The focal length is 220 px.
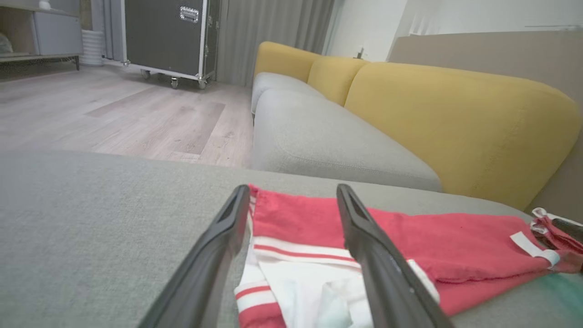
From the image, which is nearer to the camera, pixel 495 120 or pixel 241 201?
pixel 241 201

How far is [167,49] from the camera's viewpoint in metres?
2.05

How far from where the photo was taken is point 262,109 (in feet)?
3.59

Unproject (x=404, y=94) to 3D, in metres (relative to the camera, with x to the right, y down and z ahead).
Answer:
(0.511, -0.356, 0.990)

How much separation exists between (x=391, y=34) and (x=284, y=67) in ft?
3.96

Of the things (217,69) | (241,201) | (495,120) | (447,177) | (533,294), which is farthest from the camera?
(217,69)

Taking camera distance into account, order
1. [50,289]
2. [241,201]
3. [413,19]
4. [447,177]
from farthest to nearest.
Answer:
1. [413,19]
2. [447,177]
3. [50,289]
4. [241,201]

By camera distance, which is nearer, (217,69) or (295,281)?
(295,281)

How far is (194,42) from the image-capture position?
2.06m

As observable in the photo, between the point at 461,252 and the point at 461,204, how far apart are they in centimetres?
25.0

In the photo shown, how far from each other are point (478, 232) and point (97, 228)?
1.422ft

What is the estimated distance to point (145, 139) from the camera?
1.15 metres

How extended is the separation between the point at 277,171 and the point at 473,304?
1.482 feet

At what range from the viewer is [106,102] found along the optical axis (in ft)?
4.85

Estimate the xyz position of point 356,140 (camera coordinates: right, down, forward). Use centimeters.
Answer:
(20.7, -10.6, 70.4)

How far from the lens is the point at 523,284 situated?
243 mm

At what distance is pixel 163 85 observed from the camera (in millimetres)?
2254

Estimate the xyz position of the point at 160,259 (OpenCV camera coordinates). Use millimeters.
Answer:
(-105, 69, 176)

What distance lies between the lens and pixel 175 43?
2039 mm

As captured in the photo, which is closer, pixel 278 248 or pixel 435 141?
pixel 278 248

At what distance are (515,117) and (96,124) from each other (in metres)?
1.76

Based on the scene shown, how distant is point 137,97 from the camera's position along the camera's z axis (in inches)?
68.11

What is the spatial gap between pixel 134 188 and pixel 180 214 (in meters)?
0.07
